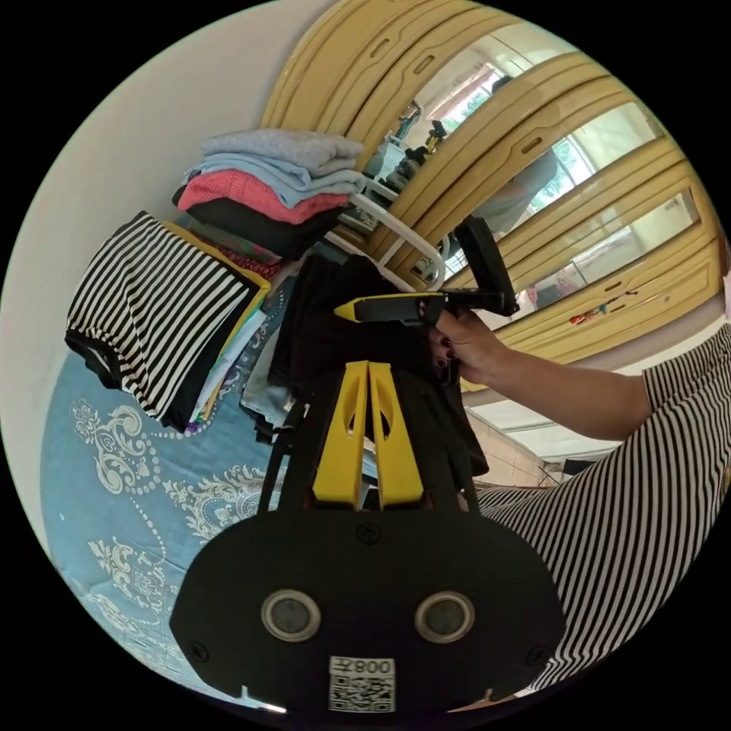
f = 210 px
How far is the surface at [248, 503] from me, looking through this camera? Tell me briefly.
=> It's roughly 412 mm from the lens.
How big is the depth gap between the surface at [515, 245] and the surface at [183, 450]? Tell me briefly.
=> That's about 191 mm.
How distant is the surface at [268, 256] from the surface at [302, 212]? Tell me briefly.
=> It comes to 148 mm.
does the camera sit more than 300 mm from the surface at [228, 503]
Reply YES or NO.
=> YES
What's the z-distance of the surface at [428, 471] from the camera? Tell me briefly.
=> It's 68 mm away.
